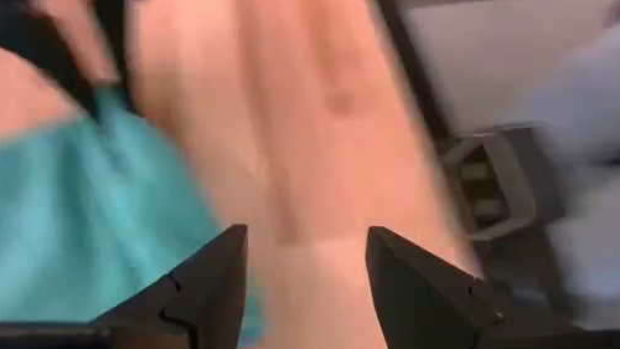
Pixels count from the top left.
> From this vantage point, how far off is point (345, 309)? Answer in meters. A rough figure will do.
0.19
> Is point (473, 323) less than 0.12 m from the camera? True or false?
True
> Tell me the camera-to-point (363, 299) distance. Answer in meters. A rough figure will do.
0.19
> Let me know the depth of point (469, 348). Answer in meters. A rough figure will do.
0.06
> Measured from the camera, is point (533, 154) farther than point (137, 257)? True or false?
True
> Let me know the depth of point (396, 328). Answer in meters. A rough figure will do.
0.09
